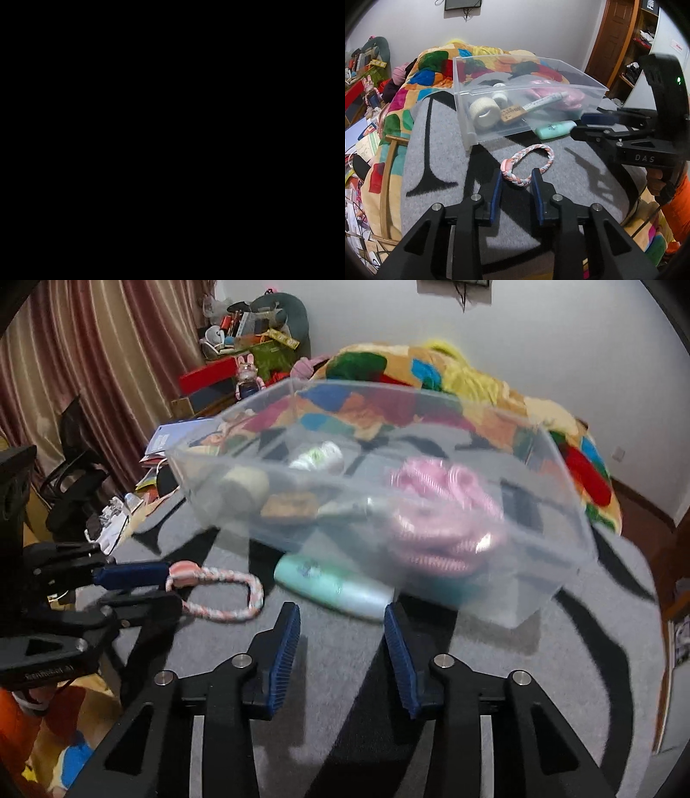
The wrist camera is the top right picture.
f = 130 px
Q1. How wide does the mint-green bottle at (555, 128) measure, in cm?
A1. 2.2 centimeters or so.

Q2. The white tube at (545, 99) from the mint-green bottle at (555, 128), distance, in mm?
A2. It's about 45 millimeters.

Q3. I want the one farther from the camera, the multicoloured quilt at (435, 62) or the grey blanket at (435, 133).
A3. The multicoloured quilt, by depth.

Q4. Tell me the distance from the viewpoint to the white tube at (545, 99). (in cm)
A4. Close to 15.2 centimeters.

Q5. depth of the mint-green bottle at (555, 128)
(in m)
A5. 0.176 meters.

